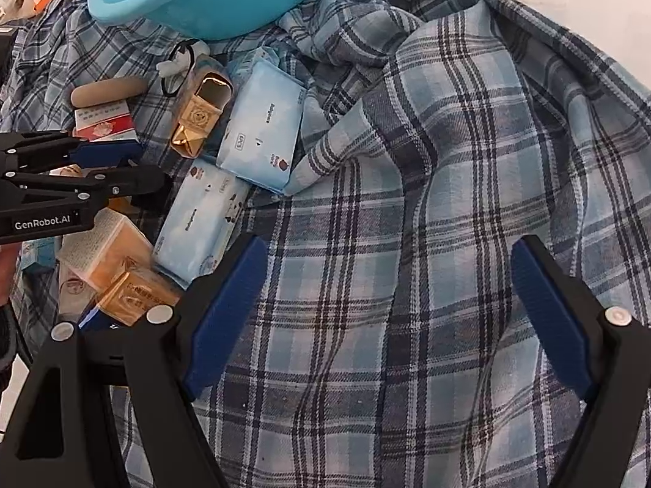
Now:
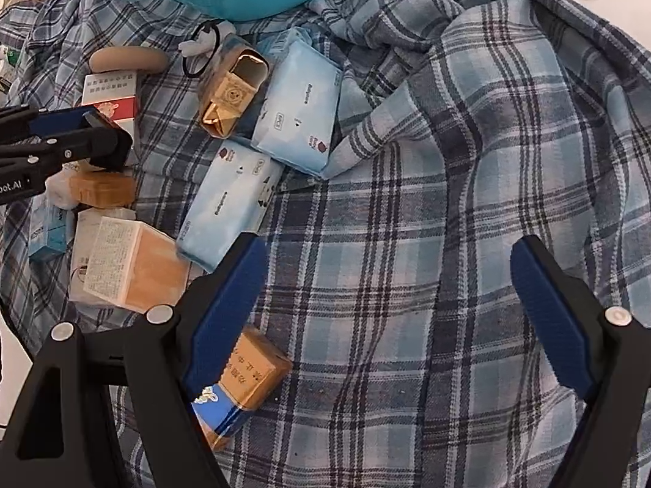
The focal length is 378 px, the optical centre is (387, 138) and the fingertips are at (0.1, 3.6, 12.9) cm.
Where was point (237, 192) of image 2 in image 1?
[205, 209]
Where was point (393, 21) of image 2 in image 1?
[353, 38]
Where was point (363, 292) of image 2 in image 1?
[323, 305]
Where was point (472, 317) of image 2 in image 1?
[426, 330]
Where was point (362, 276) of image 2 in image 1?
[322, 290]
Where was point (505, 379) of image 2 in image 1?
[460, 392]
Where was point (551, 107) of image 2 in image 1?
[508, 119]
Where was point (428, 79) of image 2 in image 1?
[382, 96]
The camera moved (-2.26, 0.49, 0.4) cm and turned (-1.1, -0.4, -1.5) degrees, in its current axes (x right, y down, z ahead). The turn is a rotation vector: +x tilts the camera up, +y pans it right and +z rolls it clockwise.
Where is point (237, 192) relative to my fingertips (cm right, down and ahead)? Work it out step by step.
Same point in image 1: (205, 209)
Lens distortion: too large to triangulate
Estimated depth ≈ 20.1 cm
Right of the camera ≈ -8.5 cm
Down from the camera ≈ 3.1 cm
From the fingertips = (right, down, depth) − fingertips = (-8.5, 3.1, 20.1) − (0.1, 3.6, 12.9) = (-8.6, -0.5, 7.2) cm
Is that point where the fingertips would close? no
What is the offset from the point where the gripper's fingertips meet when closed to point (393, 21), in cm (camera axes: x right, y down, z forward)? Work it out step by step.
Same point in image 1: (353, 38)
Lens distortion: small
With the camera's turn undone = (353, 38) rotated by (1.1, 0.4, 1.5) degrees = (358, 29)
Disparity in x = 358 − 393 = -35 px
Pixels from centre = 358 − 387 = -29 px
Depth = (focal length × move right − pixels from centre × move ahead) / disparity = (378 × (-2.26) − (-29) × 0.4) / (-35) = (-854.28 − (-11.6)) / (-35) = -842.68 / (-35) = 24.1 cm
Right of the camera ≈ 0.4 cm
Down from the camera ≈ -7.7 cm
From the fingertips = (right, down, depth) − fingertips = (0.4, -7.7, 24.1) − (0.1, 3.6, 12.9) = (0.3, -11.3, 11.2) cm
Is that point where the fingertips would close? no
